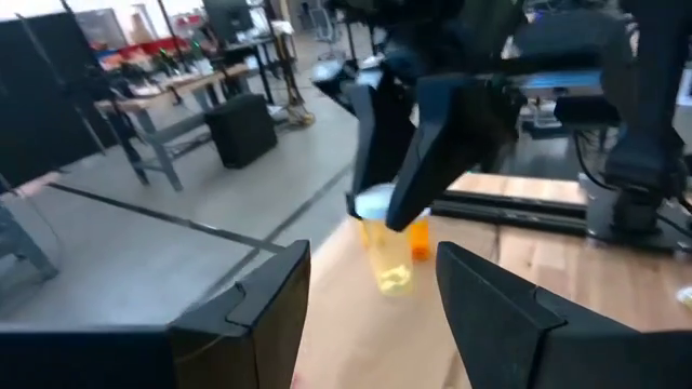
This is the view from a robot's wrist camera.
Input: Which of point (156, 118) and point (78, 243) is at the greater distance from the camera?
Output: Looking at point (156, 118) and point (78, 243), the one further back is point (156, 118).
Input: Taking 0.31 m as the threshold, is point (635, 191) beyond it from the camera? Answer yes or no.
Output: Yes.
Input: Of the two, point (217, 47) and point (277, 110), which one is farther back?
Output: Of point (217, 47) and point (277, 110), the more remote from the camera is point (277, 110).
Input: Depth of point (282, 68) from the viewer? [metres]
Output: By my estimate, point (282, 68) is 4.35 m from the camera.
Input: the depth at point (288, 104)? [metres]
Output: The range from the camera to point (288, 104) is 4.44 m.
